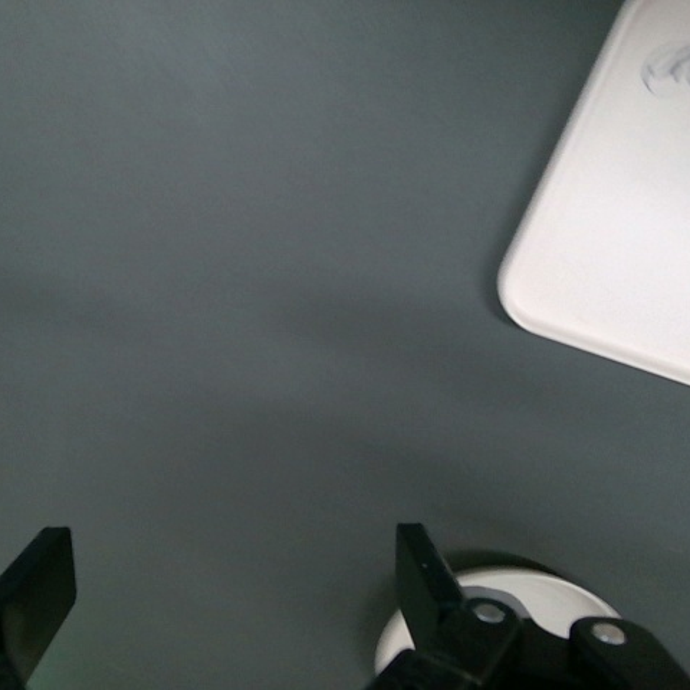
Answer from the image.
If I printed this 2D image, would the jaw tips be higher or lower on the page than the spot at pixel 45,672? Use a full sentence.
In the 2D image, the jaw tips appear higher than the spot at pixel 45,672.

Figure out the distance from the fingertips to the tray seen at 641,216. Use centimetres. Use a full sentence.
The Euclidean distance from the gripper fingertips to the tray seen at 641,216 is 33.9 centimetres.

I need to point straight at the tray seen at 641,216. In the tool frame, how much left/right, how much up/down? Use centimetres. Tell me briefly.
You'd move 24.3 centimetres to the right and 13.1 centimetres up.

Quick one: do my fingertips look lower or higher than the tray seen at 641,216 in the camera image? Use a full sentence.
The fingertips are lower in the camera image.

